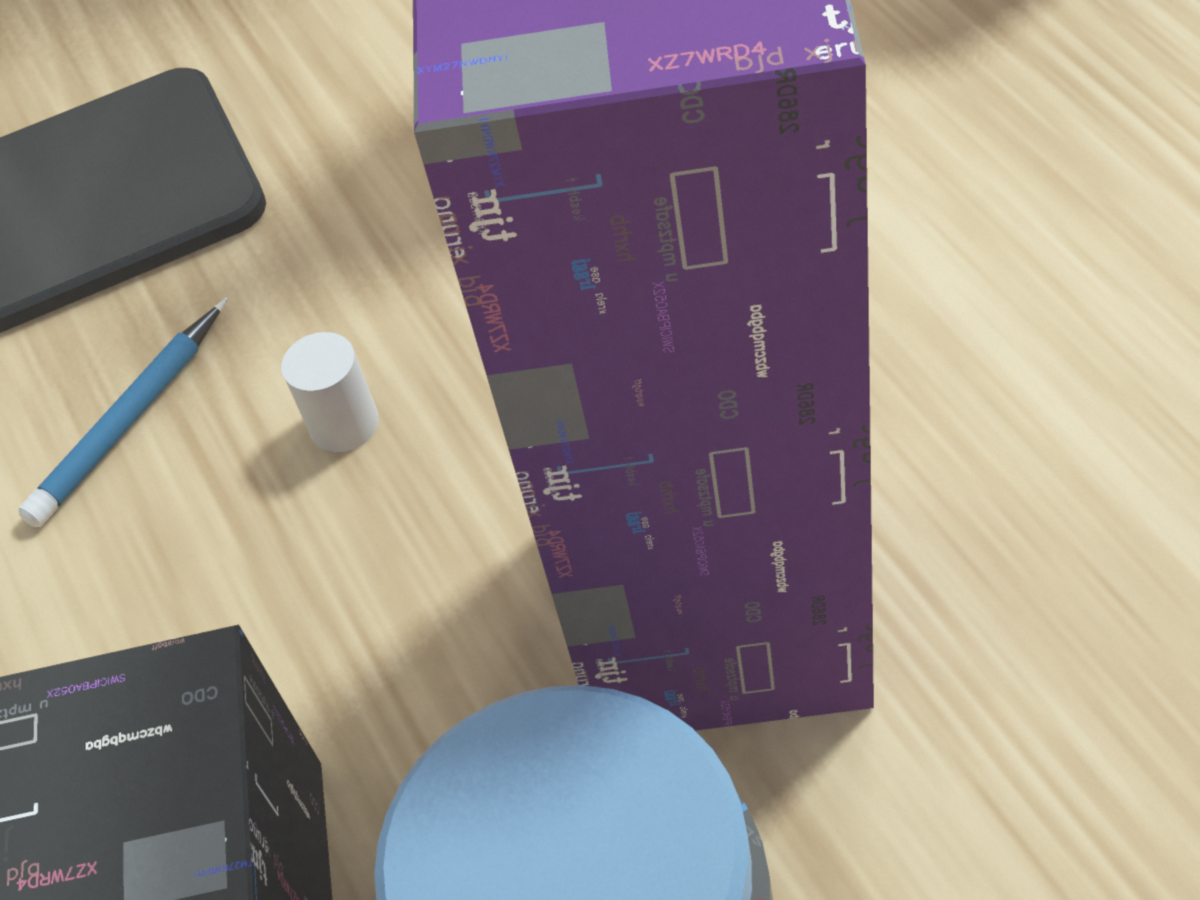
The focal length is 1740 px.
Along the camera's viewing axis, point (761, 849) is 303 mm out.
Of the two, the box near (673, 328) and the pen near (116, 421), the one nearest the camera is the box.
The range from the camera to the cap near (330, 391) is 443 mm.
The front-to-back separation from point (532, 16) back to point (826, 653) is 118 mm.
